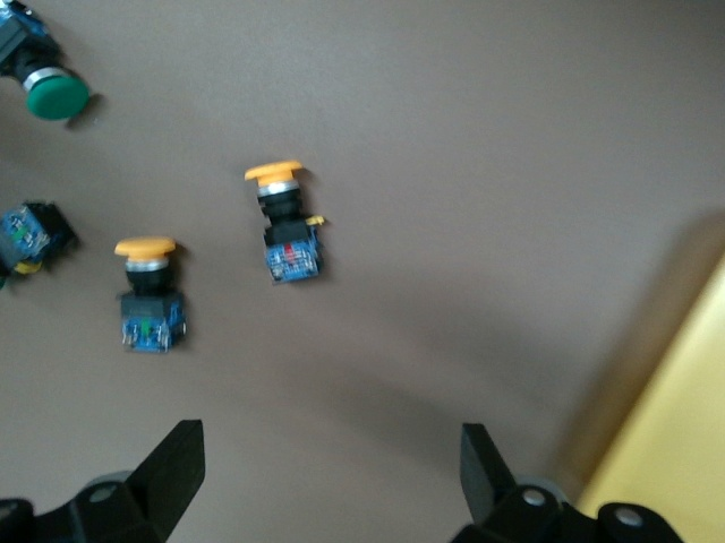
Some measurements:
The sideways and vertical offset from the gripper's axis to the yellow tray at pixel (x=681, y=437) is 24.2 centimeters to the right and 7.7 centimeters down.
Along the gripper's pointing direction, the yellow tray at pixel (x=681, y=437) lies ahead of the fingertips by 14.1 centimeters.
